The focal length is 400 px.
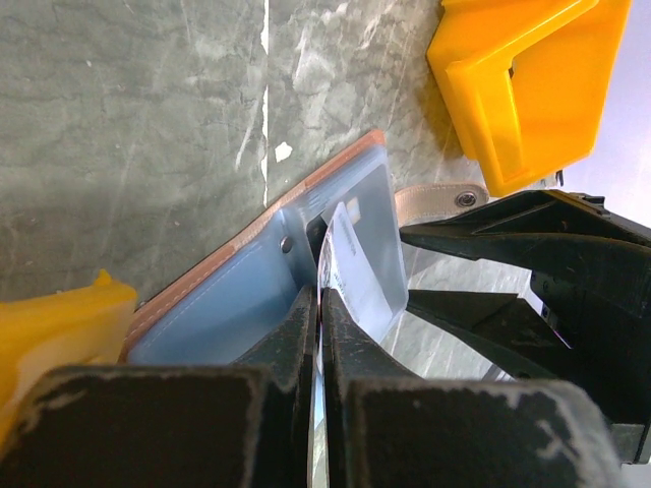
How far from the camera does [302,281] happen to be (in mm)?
160

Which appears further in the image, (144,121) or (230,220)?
(230,220)

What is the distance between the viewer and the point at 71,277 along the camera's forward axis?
98mm

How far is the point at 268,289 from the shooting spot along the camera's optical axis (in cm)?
14.7

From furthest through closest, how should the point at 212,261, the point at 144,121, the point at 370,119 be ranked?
the point at 370,119
the point at 212,261
the point at 144,121

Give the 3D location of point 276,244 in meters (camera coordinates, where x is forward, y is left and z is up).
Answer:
(0.146, 0.018, 0.001)

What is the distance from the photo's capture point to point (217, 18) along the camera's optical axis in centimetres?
11.7

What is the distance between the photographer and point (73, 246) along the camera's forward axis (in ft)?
0.319

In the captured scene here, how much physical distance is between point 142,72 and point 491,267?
0.389m

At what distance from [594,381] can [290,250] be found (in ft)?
0.443

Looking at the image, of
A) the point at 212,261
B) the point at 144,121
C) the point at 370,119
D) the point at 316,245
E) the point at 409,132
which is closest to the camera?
the point at 144,121

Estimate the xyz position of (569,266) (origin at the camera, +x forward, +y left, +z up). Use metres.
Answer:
(0.154, -0.096, -0.008)

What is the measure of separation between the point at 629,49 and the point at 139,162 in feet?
2.332

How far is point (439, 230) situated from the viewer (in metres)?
0.206

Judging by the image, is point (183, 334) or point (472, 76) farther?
point (472, 76)

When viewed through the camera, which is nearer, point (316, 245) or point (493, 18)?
point (316, 245)

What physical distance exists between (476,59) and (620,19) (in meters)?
0.183

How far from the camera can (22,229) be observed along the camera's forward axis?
8.8cm

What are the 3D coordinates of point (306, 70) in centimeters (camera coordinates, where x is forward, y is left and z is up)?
(15.0, 0.7, 6.6)

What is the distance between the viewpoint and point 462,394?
0.032 metres

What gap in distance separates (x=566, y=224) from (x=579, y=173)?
53.1 centimetres

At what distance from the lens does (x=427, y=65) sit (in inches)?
8.85

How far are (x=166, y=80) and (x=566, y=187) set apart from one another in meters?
0.679
